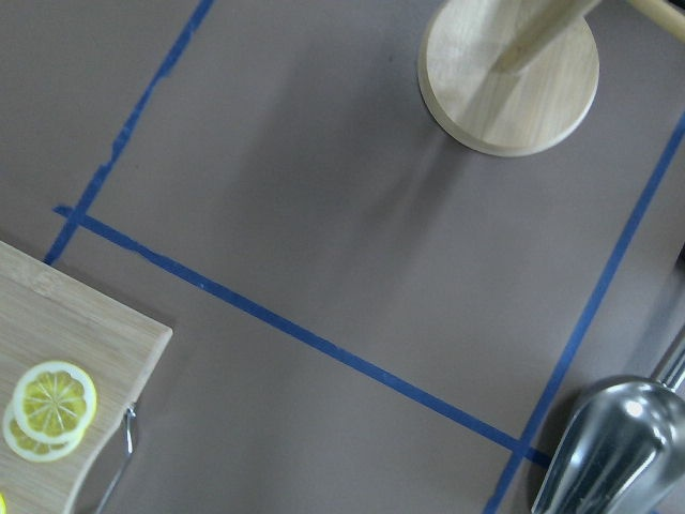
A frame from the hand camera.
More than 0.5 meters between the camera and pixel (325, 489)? no
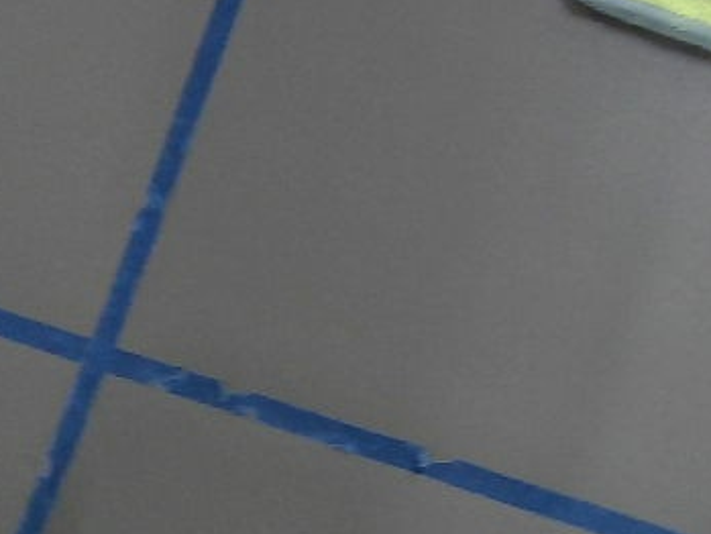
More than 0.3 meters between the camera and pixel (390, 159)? yes
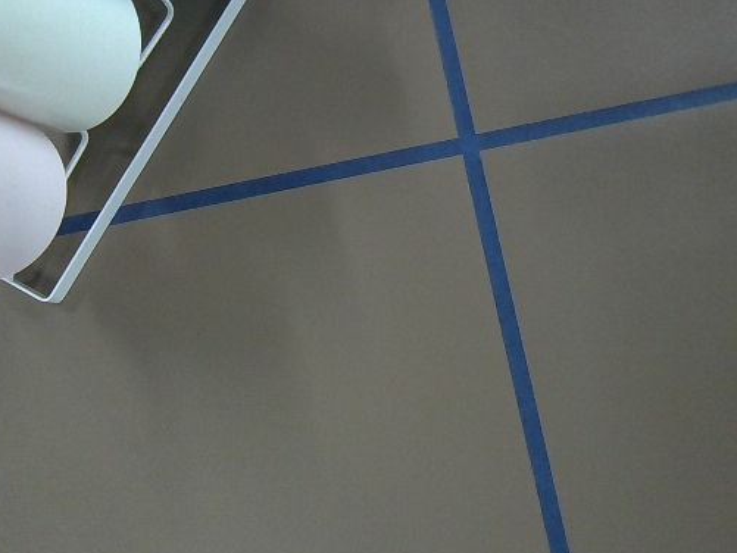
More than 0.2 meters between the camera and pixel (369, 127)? yes
